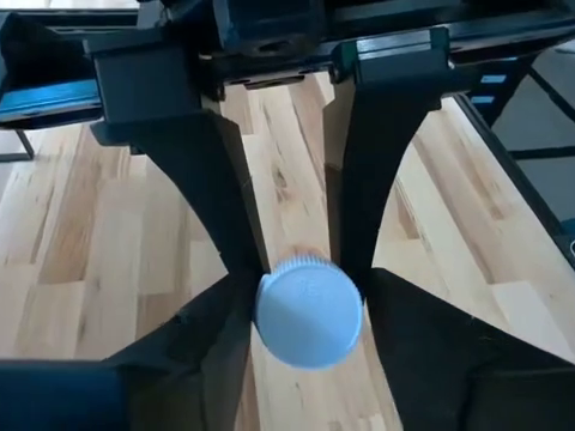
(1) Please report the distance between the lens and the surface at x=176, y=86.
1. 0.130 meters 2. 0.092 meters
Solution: 2
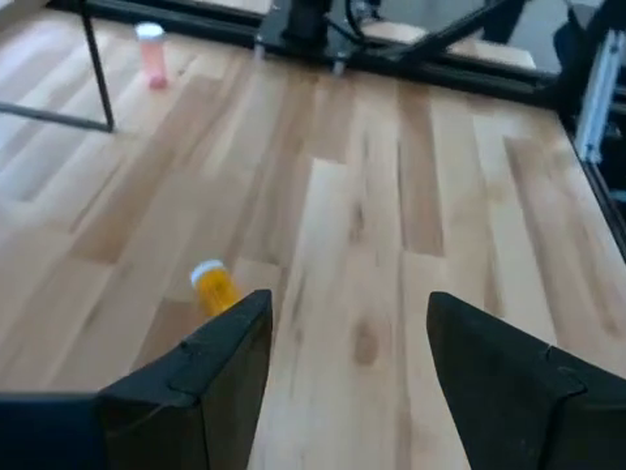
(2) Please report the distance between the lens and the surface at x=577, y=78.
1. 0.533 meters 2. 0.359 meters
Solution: 1
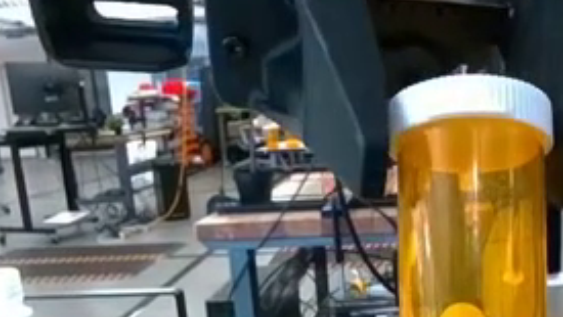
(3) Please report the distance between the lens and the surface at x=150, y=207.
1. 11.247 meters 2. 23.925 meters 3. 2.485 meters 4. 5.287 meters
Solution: 4
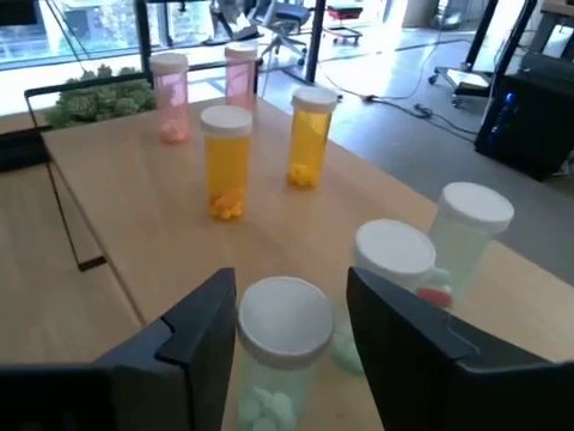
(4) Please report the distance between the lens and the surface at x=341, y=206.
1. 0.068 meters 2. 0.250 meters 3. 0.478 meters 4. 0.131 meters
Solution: 2
